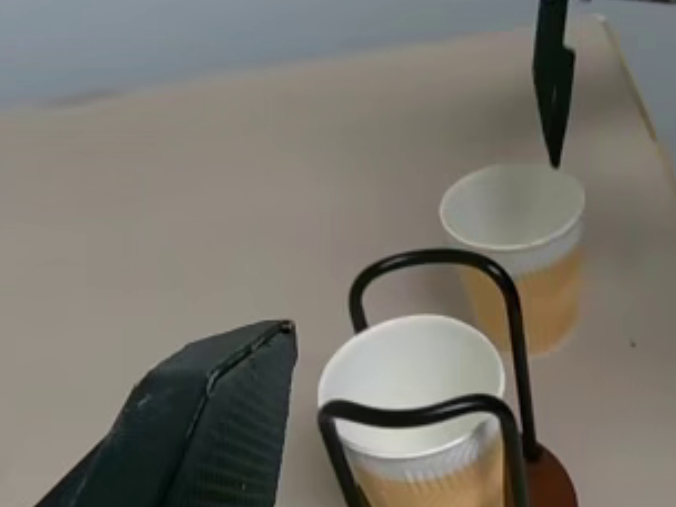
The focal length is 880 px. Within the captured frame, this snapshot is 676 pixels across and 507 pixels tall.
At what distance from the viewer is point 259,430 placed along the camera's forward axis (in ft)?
0.297

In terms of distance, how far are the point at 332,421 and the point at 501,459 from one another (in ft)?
0.244

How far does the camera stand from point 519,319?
0.338 m

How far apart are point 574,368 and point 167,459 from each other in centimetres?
39.3

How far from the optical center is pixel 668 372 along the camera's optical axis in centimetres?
42.2

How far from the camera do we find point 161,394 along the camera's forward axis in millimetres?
78

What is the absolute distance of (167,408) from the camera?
76 millimetres

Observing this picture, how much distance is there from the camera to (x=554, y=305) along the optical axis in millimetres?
429

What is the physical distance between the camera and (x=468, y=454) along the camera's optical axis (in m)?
0.305

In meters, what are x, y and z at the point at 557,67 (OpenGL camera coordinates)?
(0.092, 0.078, -0.362)

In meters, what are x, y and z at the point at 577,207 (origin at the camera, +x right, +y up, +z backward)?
(0.117, 0.022, -0.421)

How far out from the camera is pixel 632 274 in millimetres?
480

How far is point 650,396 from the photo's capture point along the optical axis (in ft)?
1.354

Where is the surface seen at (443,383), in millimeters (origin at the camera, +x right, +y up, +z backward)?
(41, -51, -337)
